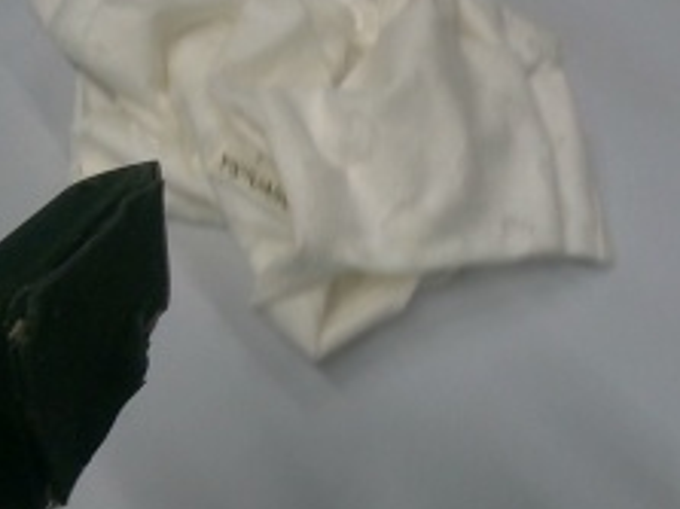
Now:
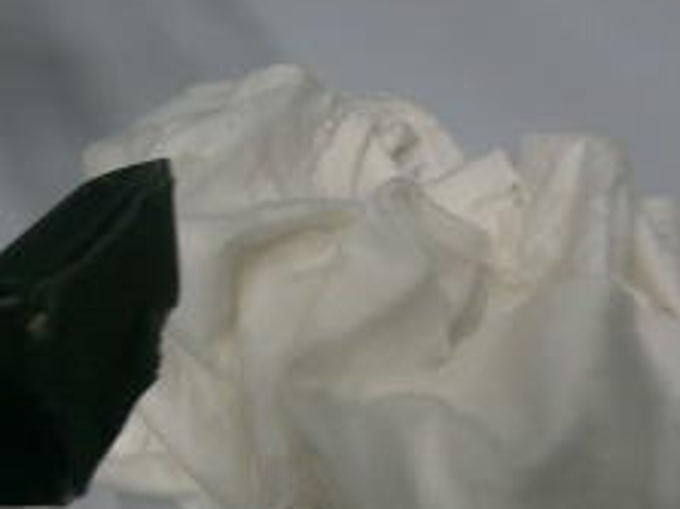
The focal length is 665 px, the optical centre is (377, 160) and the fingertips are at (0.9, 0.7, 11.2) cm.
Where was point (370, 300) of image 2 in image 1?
[266, 35]
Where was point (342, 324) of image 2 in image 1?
[247, 51]
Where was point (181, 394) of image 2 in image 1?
[130, 126]
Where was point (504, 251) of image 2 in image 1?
[368, 33]
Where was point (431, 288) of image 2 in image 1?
[311, 31]
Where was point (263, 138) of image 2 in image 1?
out of view
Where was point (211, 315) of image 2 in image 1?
[149, 67]
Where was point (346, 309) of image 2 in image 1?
[249, 44]
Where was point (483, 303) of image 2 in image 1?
[354, 65]
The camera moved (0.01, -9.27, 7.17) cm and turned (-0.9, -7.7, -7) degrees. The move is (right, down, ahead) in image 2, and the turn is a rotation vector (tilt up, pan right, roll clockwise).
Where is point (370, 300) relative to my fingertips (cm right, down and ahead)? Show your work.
In image 1: (266, 35)
Lens distortion: small
With the camera's turn undone = (266, 35) rotated by (0.9, 7.7, 7) degrees = (372, 19)
Disparity in y = 19 − 300 = -281 px
Pixels from centre = 19 − 160 = -141 px
Depth = (focal length × move down − pixels from centre × move ahead) ÷ disparity = (665 × (-9.27) − (-141) × 7.17) ÷ (-281) = (-6164.55 − (-1010.97)) ÷ (-281) = -5153.58 ÷ (-281) = 18.3 cm
Right of the camera = (x − centre x) × depth ÷ focal length = (370 − 377) × 18.3 ÷ 665 = -0.2 cm
Down from the camera = (y − centre y) × depth ÷ focal length = (300 − 160) × 18.3 ÷ 665 = 3.9 cm
From the fingertips = (right, down, depth) − fingertips = (-0.2, 3.9, 18.3) − (0.9, 0.7, 11.2) = (-1.1, 3.2, 7.1) cm
Between the fingers? no
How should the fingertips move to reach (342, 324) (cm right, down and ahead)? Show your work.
In image 1: (247, 51)
Lens distortion: small
With the camera's turn undone = (247, 51) rotated by (0.9, 7.7, 7) degrees = (352, 33)
Disparity in y = 33 − 324 = -291 px
Pixels from centre = 33 − 160 = -127 px
Depth = (focal length × move down − pixels from centre × move ahead) ÷ disparity = (665 × (-9.27) − (-127) × 7.17) ÷ (-291) = (-6164.55 − (-910.59)) ÷ (-291) = -5253.96 ÷ (-291) = 18.1 cm
Right of the camera = (x − centre x) × depth ÷ focal length = (342 − 377) × 18.1 ÷ 665 = -1.0 cm
Down from the camera = (y − centre y) × depth ÷ focal length = (324 − 160) × 18.1 ÷ 665 = 4.5 cm
From the fingertips = (right, down, depth) − fingertips = (-1.0, 4.5, 18.1) − (0.9, 0.7, 11.2) = (-1.9, 3.8, 6.9) cm
Between the fingers? no
